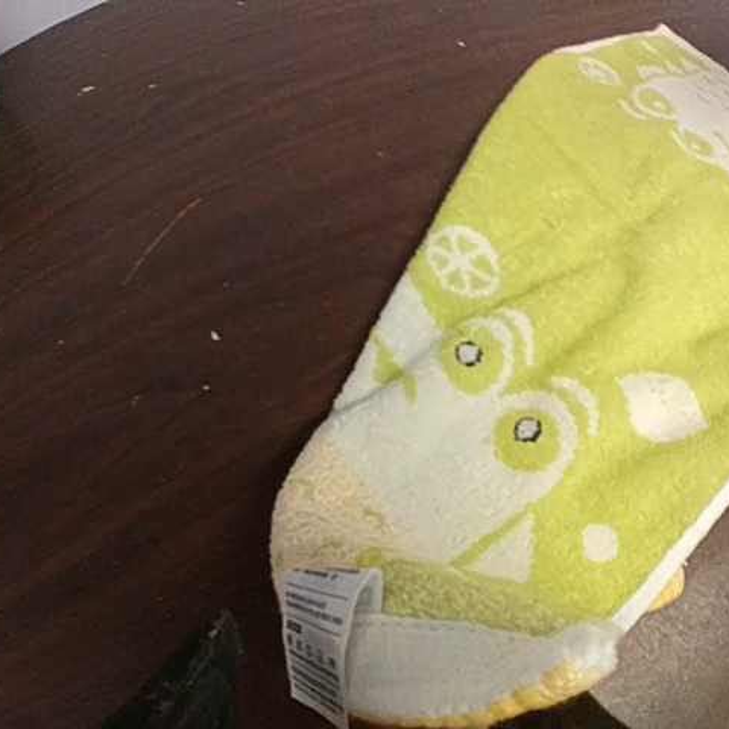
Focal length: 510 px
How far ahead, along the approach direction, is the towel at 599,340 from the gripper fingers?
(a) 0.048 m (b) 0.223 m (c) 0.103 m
(c) 0.103 m
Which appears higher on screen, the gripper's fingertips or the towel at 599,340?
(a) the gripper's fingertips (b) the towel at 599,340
(b) the towel at 599,340
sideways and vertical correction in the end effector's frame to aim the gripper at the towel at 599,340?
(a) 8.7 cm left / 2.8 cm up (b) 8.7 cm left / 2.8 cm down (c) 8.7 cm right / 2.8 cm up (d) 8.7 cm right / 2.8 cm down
(c) 8.7 cm right / 2.8 cm up
